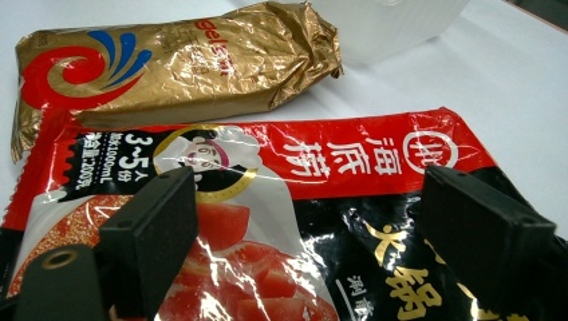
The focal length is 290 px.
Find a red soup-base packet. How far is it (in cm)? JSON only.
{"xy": [322, 201], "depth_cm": 11.8}
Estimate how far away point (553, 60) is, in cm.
27.8
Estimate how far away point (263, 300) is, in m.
0.10
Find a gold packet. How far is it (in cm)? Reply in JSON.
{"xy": [166, 60], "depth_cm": 15.3}
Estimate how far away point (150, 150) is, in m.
0.11
